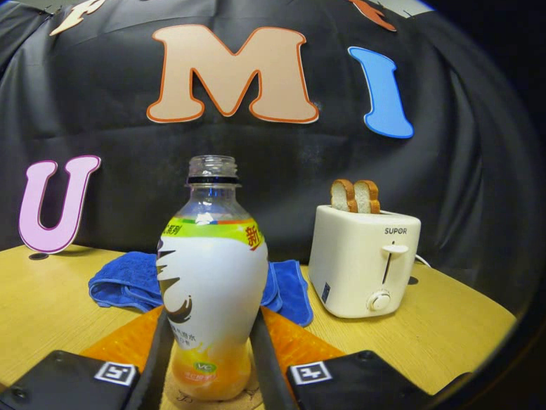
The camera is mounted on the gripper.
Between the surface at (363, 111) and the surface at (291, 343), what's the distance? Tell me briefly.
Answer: About 54.6 cm.
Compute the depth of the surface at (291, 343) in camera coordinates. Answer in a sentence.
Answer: The surface at (291, 343) sits about 9.3 cm away.
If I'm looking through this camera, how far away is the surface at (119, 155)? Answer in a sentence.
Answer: The camera is 41.4 cm from the surface at (119, 155).
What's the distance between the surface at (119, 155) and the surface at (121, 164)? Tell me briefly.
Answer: Roughly 2.4 cm in a straight line.
